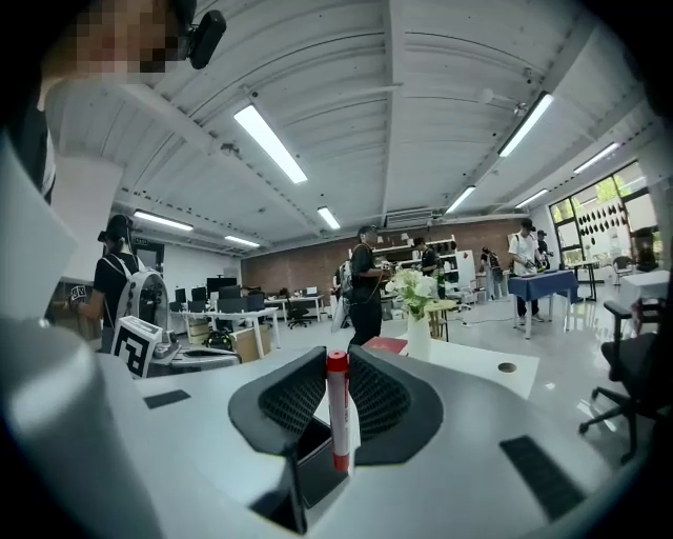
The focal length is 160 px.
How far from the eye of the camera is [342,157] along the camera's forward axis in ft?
6.97

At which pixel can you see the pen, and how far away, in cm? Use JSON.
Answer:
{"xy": [338, 410], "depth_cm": 10.0}

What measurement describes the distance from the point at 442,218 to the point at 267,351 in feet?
17.62

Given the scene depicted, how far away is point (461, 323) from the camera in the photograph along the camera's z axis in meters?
2.54

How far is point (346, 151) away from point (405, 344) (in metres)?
2.48

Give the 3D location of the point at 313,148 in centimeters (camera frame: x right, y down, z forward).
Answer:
(-32.0, -165.8, 189.0)

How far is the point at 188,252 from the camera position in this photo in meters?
3.83

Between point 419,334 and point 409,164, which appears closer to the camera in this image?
point 419,334

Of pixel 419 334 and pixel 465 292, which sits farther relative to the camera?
pixel 465 292

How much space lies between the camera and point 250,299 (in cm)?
237.0

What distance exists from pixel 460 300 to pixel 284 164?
4.74m

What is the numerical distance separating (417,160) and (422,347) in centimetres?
295.7

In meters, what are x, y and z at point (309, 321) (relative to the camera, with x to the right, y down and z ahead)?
(-0.812, 1.576, 4.558)

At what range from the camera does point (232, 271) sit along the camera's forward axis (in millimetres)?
5105

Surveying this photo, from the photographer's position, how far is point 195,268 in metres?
3.99

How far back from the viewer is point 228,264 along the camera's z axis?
16.382ft

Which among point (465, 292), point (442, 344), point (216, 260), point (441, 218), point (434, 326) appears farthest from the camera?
point (216, 260)

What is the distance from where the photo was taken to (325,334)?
3.34m
